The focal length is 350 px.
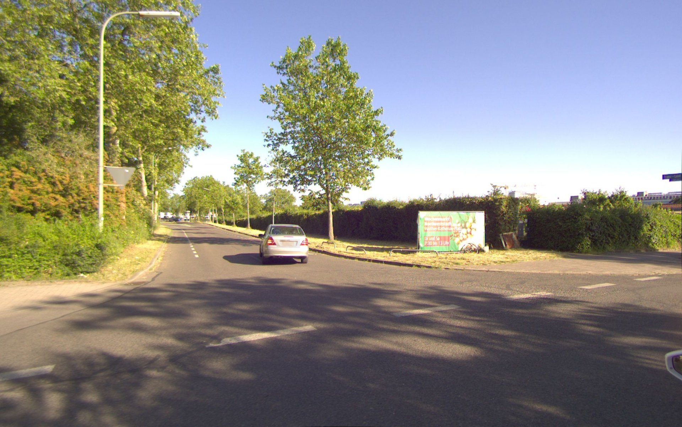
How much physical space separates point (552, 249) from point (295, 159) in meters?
13.5

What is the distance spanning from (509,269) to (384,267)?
12.9 ft

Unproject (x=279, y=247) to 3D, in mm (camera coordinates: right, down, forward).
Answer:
(-2144, 999, 11614)

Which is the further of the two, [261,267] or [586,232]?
[586,232]

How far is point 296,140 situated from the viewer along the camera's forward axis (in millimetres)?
18801

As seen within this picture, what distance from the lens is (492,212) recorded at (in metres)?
18.0

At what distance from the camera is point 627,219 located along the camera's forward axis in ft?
61.2

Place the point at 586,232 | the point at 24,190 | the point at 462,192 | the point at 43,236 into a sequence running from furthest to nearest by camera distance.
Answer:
the point at 462,192, the point at 586,232, the point at 24,190, the point at 43,236

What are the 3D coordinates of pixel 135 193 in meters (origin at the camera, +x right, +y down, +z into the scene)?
(-16.48, -1.75, 27.65)

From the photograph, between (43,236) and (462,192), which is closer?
(43,236)

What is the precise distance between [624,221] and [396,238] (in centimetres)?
1259

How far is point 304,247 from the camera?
1188cm

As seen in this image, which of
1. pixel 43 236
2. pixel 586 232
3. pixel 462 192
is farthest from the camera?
pixel 462 192

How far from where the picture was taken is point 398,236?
989 inches

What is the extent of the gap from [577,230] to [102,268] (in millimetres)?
19287

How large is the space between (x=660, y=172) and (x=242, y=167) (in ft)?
129

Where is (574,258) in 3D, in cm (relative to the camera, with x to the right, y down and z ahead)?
(881, 156, 1337)

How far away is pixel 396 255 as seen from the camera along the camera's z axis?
14238mm

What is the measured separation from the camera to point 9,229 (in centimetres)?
928

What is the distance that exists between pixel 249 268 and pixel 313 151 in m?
10.3

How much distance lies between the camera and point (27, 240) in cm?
878

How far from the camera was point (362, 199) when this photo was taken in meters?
29.1

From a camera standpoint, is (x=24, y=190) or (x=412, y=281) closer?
(x=412, y=281)
